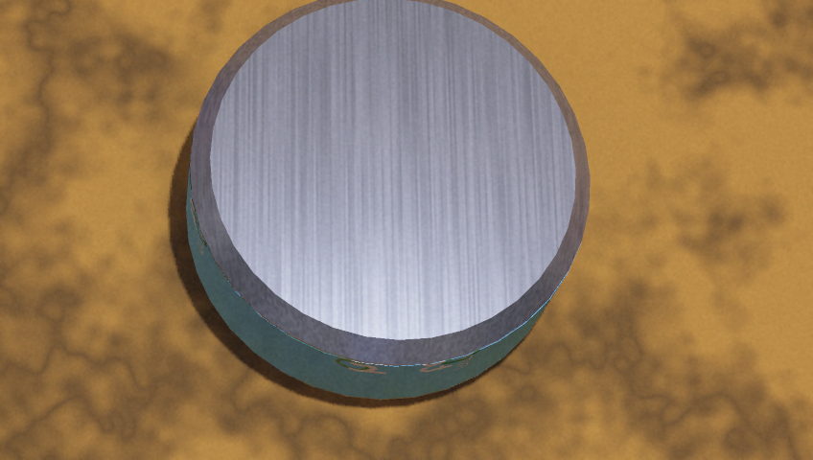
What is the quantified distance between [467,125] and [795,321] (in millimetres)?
93

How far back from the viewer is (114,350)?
1.366ft

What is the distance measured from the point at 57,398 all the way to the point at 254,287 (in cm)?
5.4

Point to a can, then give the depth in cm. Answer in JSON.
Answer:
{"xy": [384, 195], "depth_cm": 39.9}

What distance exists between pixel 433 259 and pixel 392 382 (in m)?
0.028

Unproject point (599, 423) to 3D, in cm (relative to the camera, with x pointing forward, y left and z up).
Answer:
(42.5, -4.3, -4.3)

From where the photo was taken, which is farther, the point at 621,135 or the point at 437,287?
the point at 621,135

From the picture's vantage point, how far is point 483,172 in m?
0.404

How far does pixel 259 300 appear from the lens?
391mm

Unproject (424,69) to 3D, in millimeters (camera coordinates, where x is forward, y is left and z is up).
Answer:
(411, -4, 34)

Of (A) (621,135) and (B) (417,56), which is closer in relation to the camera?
(B) (417,56)

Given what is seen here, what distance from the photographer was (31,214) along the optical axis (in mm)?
425

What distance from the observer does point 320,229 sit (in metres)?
0.395

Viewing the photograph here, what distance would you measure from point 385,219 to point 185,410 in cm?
6.2

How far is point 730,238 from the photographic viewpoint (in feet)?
1.460

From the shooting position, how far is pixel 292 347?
15.61 inches

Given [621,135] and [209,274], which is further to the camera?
[621,135]

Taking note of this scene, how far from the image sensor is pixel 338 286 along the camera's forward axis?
391mm
